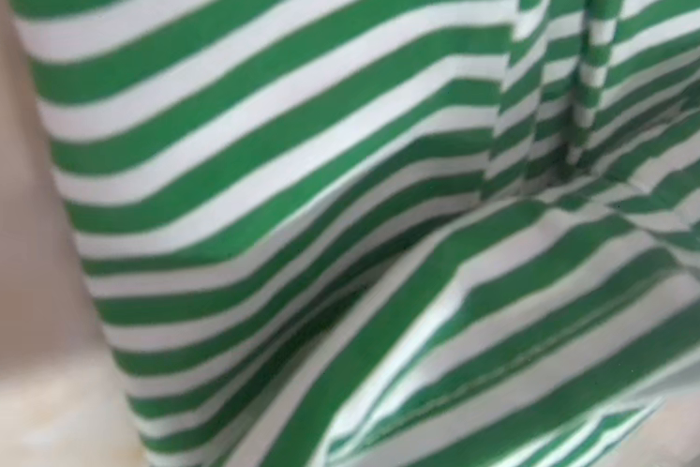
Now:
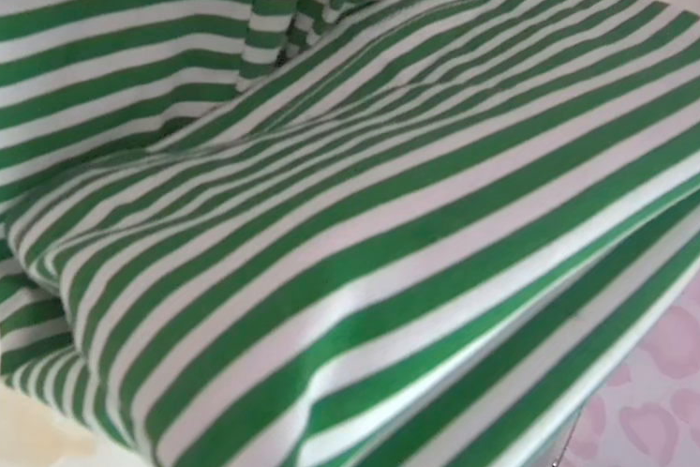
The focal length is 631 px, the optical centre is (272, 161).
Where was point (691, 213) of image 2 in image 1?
moved
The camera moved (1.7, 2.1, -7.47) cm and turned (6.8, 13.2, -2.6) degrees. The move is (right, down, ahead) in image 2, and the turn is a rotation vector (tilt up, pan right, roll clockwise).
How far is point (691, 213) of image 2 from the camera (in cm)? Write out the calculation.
Same point in image 1: it moved, so can't triangulate
Estimated depth ≈ 14.2 cm
